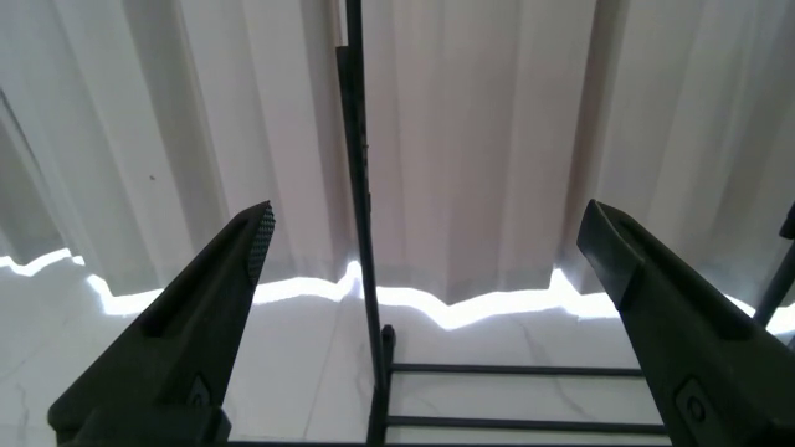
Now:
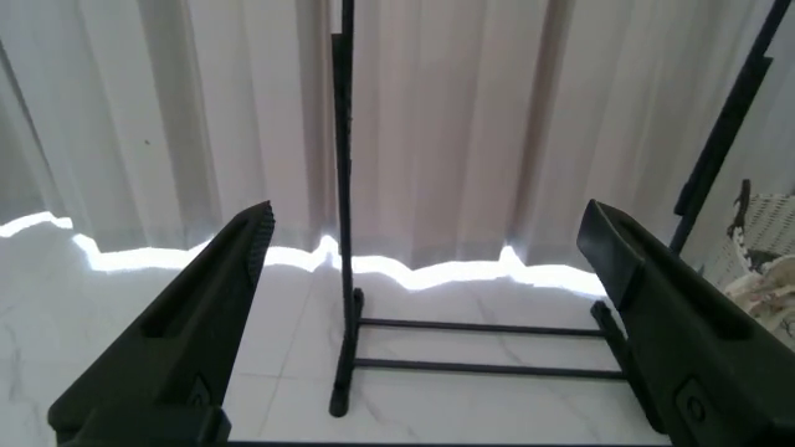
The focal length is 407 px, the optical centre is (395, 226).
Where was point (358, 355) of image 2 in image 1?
[391, 411]
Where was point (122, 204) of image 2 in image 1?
[132, 242]
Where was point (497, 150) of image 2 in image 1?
[542, 164]
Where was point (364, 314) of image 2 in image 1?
[396, 358]
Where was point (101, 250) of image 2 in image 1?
[113, 292]
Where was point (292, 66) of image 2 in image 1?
[302, 83]
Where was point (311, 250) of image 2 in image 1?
[335, 280]
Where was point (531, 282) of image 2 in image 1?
[586, 313]
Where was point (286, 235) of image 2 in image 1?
[308, 264]
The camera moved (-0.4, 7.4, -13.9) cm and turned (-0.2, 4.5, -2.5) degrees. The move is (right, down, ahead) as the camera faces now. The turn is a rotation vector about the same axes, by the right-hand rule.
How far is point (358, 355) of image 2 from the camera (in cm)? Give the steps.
In image 1: (391, 411)
Lens distortion: small
Corrected for the turn = (391, 411) rotated by (0.2, -4.5, 2.5) degrees = (351, 409)
Disparity in y = 409 − 355 = 54 px
Pixels from centre = 409 − 226 = 183 px
Depth = (focal length × move down − pixels from centre × move ahead) / disparity = (407 × 7.4 − 183 × (-13.9)) / 54 = (3011.8 − (-2543.7)) / 54 = 5555.5 / 54 = 102.9 cm
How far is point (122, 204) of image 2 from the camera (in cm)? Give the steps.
In image 1: (132, 242)
Lens distortion: small
Corrected for the turn = (132, 242) rotated by (0.2, -4.5, 2.5) degrees = (84, 229)
Disparity in x = 84 − 122 = -38 px
Pixels from centre = 84 − 395 = -311 px
Depth = (focal length × move right − pixels from centre × move ahead) / disparity = (407 × (-0.4) − (-311) × (-13.9)) / (-38) = (-162.8 − 4322.9) / (-38) = -4485.7 / (-38) = 118.0 cm
